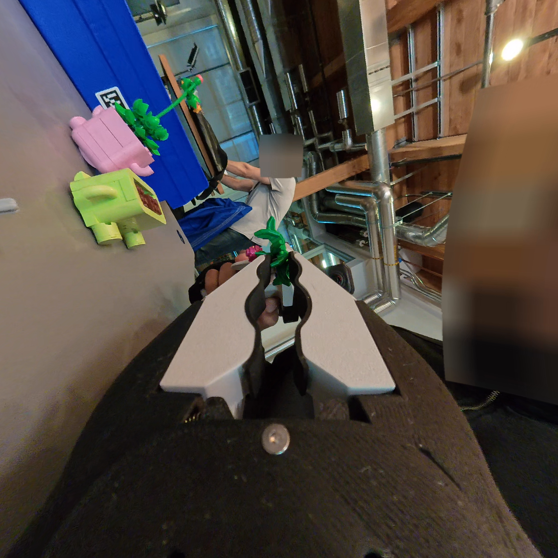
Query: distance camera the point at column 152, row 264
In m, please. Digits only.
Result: 0.269
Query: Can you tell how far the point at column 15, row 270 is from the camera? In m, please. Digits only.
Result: 0.102
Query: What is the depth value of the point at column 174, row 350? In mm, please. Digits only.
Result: 74
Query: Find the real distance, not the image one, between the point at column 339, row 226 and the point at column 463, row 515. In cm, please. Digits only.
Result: 476.0
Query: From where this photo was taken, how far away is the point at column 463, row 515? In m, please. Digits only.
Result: 0.040
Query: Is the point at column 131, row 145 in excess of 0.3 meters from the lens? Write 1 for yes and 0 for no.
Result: 0
